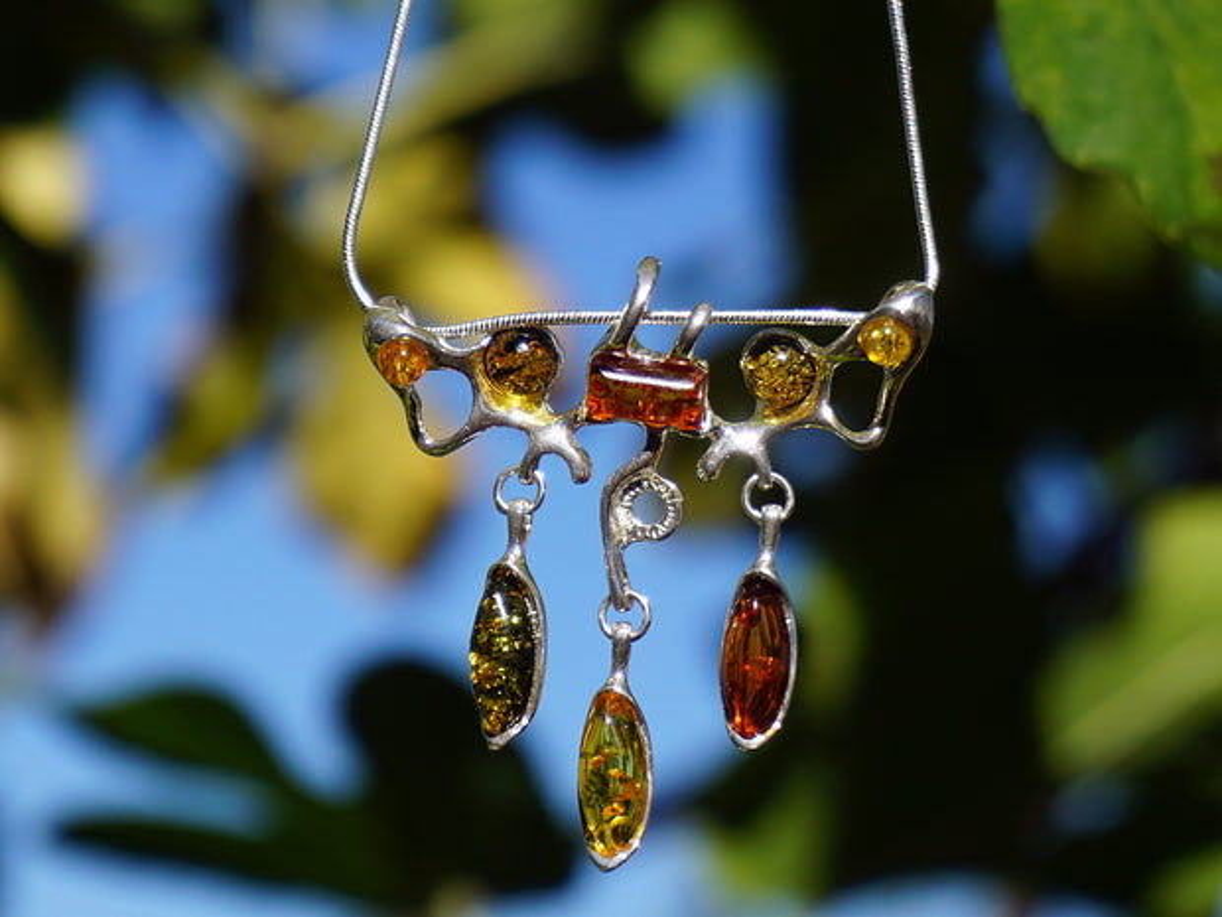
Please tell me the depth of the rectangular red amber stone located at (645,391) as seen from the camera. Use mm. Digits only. 219
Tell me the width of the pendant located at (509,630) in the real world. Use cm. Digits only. 0.7
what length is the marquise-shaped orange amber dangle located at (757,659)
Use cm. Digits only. 1.7
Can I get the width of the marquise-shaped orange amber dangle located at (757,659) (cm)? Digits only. 0.7
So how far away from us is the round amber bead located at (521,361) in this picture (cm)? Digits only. 22.5
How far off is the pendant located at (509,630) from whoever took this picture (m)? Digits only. 0.222
